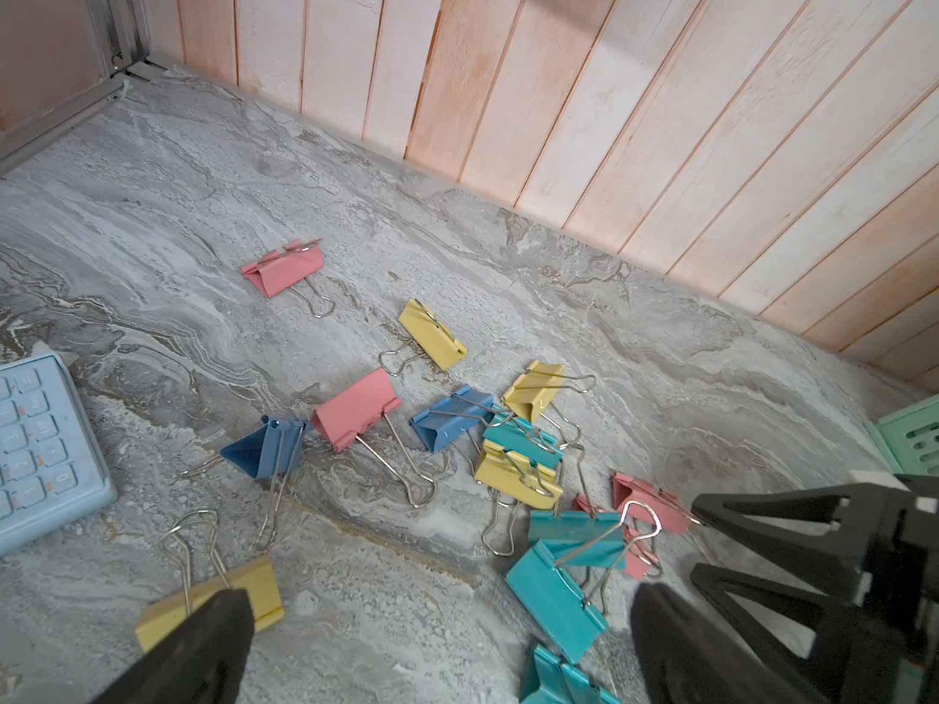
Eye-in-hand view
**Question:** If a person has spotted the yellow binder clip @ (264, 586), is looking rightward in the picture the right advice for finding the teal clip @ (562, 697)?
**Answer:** yes

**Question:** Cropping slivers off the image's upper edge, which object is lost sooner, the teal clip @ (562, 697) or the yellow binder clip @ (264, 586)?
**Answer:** the yellow binder clip

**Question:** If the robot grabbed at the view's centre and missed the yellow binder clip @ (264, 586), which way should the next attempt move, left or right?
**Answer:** left

